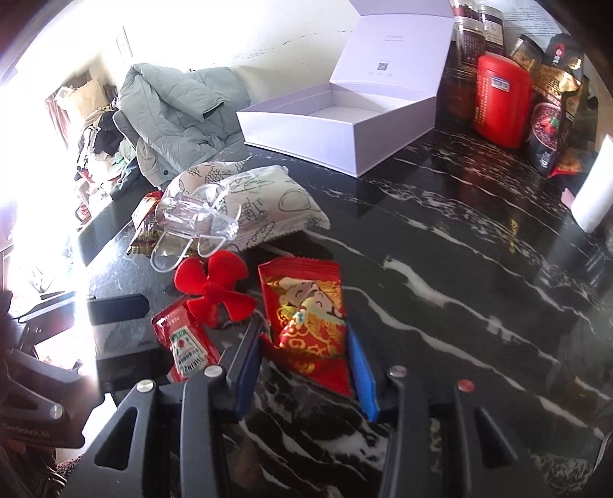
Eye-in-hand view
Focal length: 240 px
> From the camera, how far is the surface at (338,80)? Round it.
~36 cm
> Which one is farther, camera-wise: the ketchup sachet at (188,345) or the table at (441,215)?
The table
> Which is closer: the surface at (233,233), the surface at (228,150)?
The surface at (233,233)
> Say how much deeper the surface at (153,325) sits than the surface at (417,389). Round it.
~8 cm
> Camera distance of the surface at (463,219)? Round it.
~17 cm
> Let me know the depth of the surface at (242,306). Round it.
~14 cm
> Can you estimate how far the table at (441,215) is from the ketchup sachet at (188,345)? Round it.
~22 cm
> I'm wondering how far the surface at (338,80) is from the surface at (153,325). Round it.
~50 cm
